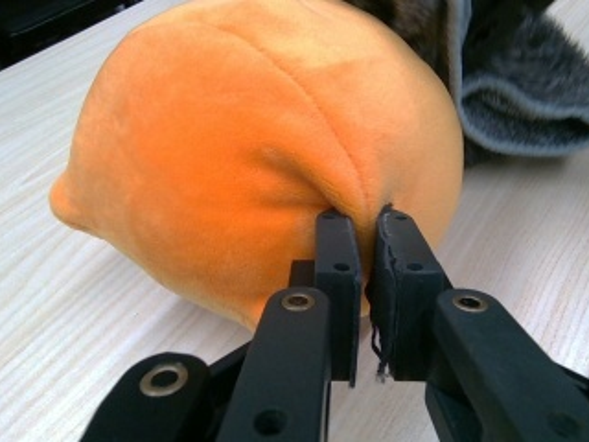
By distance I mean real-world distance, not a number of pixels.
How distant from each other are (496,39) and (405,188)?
93mm

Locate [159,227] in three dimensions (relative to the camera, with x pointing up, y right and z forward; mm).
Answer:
(-2, -34, 106)

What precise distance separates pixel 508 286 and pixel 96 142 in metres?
0.158

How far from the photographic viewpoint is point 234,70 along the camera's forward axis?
0.094 m

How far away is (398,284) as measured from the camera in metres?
0.074

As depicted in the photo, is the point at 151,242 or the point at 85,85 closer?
the point at 151,242

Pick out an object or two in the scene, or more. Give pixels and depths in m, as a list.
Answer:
- orange plush toy (251, 166): 0.097 m

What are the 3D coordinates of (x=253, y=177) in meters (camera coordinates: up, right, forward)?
(0.010, -0.010, 0.097)

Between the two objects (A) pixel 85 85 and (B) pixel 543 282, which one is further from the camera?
(A) pixel 85 85

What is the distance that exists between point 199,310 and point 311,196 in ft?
0.340

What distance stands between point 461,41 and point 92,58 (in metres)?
0.329

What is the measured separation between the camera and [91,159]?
0.114 meters

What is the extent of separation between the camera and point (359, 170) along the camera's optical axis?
9.3cm

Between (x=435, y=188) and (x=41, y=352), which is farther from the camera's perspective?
(x=41, y=352)

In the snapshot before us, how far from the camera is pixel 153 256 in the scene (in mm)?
115

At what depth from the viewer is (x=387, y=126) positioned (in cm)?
9.5

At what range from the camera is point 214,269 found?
0.349 ft

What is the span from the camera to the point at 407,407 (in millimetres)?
138
